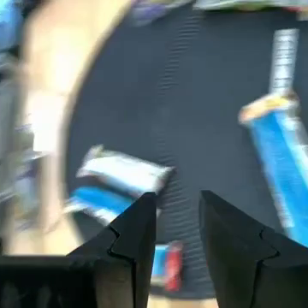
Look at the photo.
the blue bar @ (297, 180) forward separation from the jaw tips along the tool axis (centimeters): 8
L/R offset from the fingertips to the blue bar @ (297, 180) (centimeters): 9 to the right
